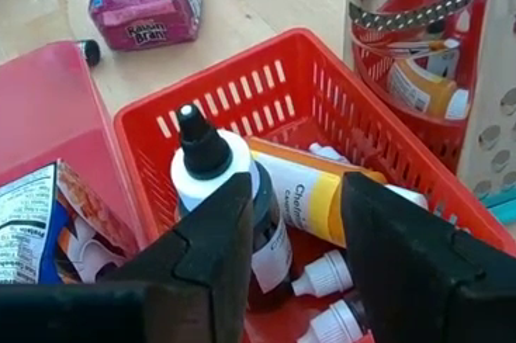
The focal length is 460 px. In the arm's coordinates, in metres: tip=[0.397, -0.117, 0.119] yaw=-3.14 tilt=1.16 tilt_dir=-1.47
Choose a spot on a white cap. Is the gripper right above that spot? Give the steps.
White cap: at (325, 279)
Where the gripper would land: (329, 331)
Gap right in the image: about 0.001 m
Gap up in the image: about 0.022 m
Image right, in the arm's axes = (cos(yaw), sin(yaw)) = (cos(-3.14), sin(-3.14)) = (-1.000, -0.002)
Image up, in the arm's axes = (-sin(yaw), cos(yaw)) = (0.002, -1.000)
Move = gap right * image right + gap up * image up = 0.001 * (-1.000, -0.002) + 0.022 * (0.002, -1.000) = (-0.001, -0.022) m
Target = tip + move = (0.397, -0.117) + (-0.001, -0.022) = (0.396, -0.139) m
Distance to move = sqrt((-0.001)^2 + (-0.022)^2) = 0.022 m
Lined up (within 0.02 m)? 0.022 >= 0.02, so no
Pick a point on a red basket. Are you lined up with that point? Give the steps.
Red basket: at (281, 93)
Where the gripper would land: (329, 331)
Gap right in the image: about -0.011 m
Gap up in the image: about 0.123 m
Image right, in the arm's axes = (cos(yaw), sin(yaw)) = (cos(-3.14), sin(-3.14)) = (-1.000, -0.002)
Image up, in the arm's axes = (-sin(yaw), cos(yaw)) = (0.002, -1.000)
Move = gap right * image right + gap up * image up = -0.011 * (-1.000, -0.002) + 0.123 * (0.002, -1.000) = (0.011, -0.123) m
Target = tip + move = (0.397, -0.117) + (0.011, -0.123) = (0.408, -0.240) m
Distance to move = sqrt(0.011^2 + (-0.123)^2) = 0.123 m
Lined up (within 0.02 m)? 0.123 >= 0.02, so no
